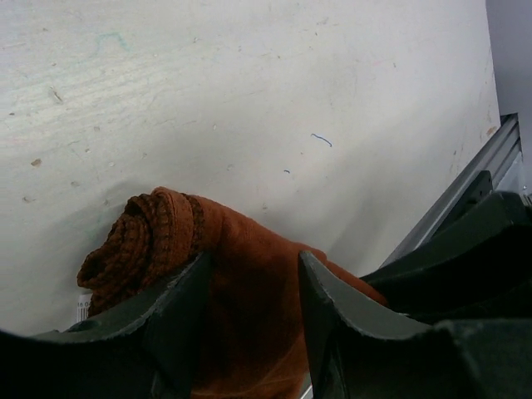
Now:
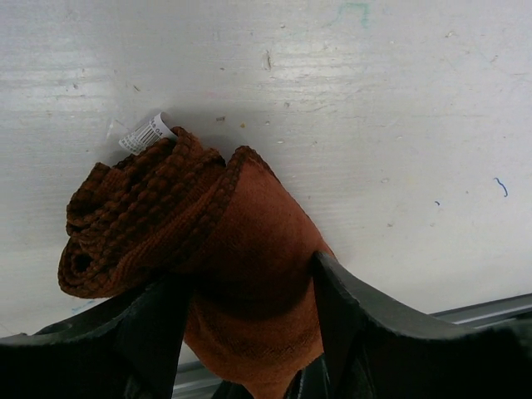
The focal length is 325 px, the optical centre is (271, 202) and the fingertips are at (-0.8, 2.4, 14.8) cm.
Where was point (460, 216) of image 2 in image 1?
[312, 175]
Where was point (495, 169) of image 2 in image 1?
[306, 127]
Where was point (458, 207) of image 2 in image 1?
[305, 168]
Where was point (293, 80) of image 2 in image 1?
[90, 105]
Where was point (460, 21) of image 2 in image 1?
[197, 29]
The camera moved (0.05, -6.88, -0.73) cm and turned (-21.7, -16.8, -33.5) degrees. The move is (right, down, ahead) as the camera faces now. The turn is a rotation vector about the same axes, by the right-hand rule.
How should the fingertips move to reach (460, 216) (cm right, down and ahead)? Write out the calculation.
Match in image 1: (312, 175)
Lens distortion: small
Corrected for the turn = (312, 175) rotated by (21.7, 16.8, 33.5) degrees = (470, 104)
Shift in y = 104 - 216 = -112 px
Pixels from centre = 104 - 202 = -98 px
Depth = (focal length · move down - pixels from centre · move ahead) / shift = (325 · (-6.88) - (-98) · (-0.73)) / (-112) = (-2236 - 71.54) / (-112) = -2307.54 / (-112) = 20.6 cm
Right of the camera = (x - centre x) · depth / focal length = (460 - 271) · 20.6 / 325 = 12.0 cm
Down from the camera = (y - centre y) · depth / focal length = (216 - 202) · 20.6 / 325 = 0.9 cm
From the fingertips = (right, down, depth) - fingertips = (12.0, 0.9, 20.6) - (-0.8, 2.4, 14.8) = (12.8, -1.5, 5.8) cm
Would the fingertips close on that exact spot? no
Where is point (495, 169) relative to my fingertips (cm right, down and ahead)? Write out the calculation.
Match in image 1: (306, 127)
Lens distortion: small
Corrected for the turn = (306, 127) rotated by (21.7, 16.8, 33.5) degrees = (509, 44)
Shift in y = 44 - 169 = -125 px
Pixels from centre = 44 - 202 = -158 px
Depth = (focal length · move down - pixels from centre · move ahead) / shift = (325 · (-6.88) - (-158) · (-0.73)) / (-125) = (-2236 - 115.34) / (-125) = -2351.34 / (-125) = 18.8 cm
Right of the camera ≈ 13.1 cm
Down from the camera ≈ -1.9 cm
From the fingertips = (right, down, depth) - fingertips = (13.1, -1.9, 18.8) - (-0.8, 2.4, 14.8) = (13.9, -4.3, 4.0) cm
Would the fingertips close on that exact spot? no
